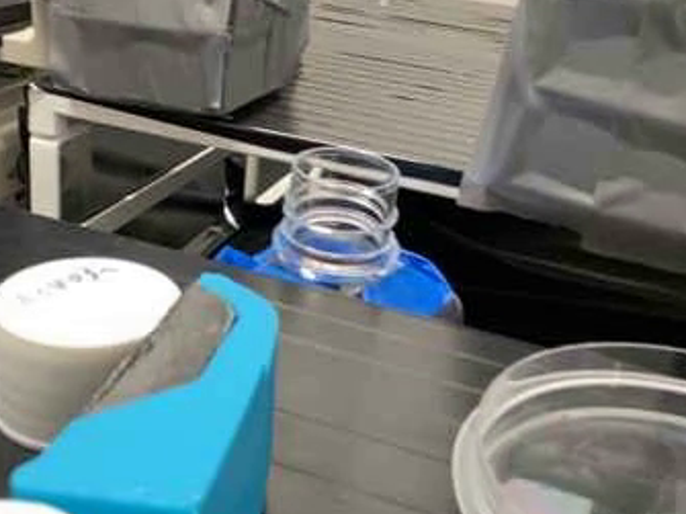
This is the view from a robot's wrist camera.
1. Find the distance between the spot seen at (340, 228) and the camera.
I'd say 10.6 inches.
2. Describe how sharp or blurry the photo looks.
The photo is somewhat soft and blurry, with little fine detail.
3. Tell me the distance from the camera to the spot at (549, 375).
Close to 7.9 inches.
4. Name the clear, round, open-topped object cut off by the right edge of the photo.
A clear plastic container
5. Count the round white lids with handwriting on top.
There is one round white lid with handwriting on it.
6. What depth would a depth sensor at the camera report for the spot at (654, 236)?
It's about 12.5 inches away.
